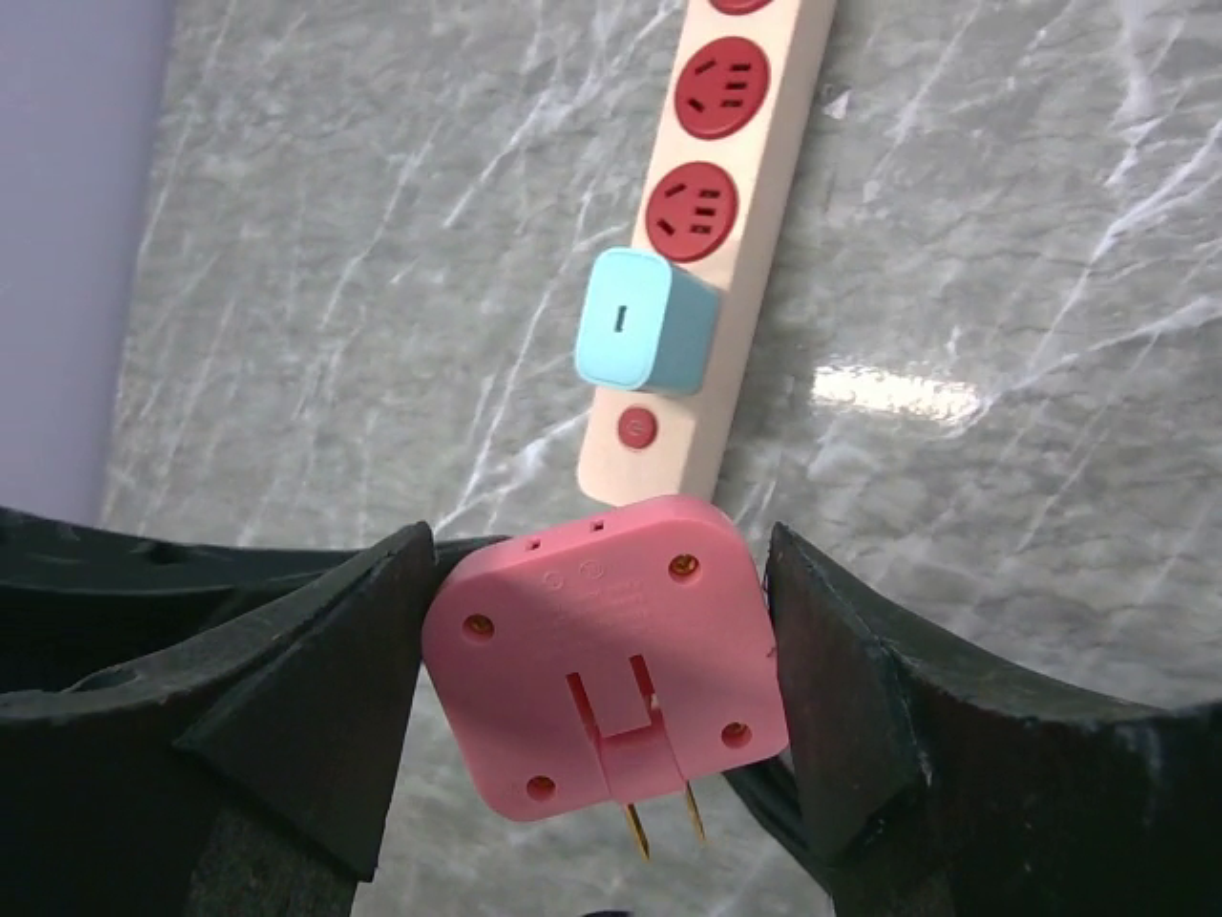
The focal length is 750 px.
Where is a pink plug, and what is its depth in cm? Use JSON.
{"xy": [602, 660], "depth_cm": 13.6}
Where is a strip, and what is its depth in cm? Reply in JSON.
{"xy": [669, 470], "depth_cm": 26.9}
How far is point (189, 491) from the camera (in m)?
0.487
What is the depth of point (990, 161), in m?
0.246
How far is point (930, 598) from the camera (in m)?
0.248
